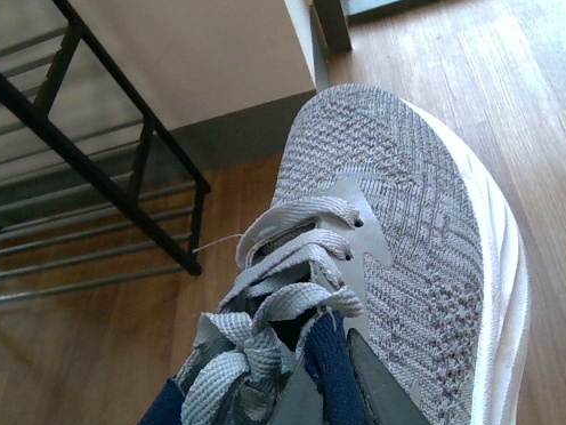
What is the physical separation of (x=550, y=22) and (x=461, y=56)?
0.169 meters

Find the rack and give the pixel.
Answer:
(72, 181)

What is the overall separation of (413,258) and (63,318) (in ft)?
2.849

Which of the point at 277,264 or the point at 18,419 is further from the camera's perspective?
the point at 18,419

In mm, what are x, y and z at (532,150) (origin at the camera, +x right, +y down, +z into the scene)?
(386, -96, 692)

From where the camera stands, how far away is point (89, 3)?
2.028 ft

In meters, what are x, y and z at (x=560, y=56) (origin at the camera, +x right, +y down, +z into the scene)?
(0.479, -0.268, 0.777)

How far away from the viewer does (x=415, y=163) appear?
0.507 ft

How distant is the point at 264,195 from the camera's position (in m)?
0.799

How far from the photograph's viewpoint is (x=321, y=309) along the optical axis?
91 millimetres

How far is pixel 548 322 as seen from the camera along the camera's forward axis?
553 millimetres

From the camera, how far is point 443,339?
0.119 meters

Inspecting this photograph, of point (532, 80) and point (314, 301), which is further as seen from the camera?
point (532, 80)

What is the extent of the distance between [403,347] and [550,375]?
518 mm

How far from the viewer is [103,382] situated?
0.732m

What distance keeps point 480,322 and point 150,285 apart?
771 millimetres

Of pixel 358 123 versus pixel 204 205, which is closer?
pixel 358 123

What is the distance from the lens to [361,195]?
15.7 cm
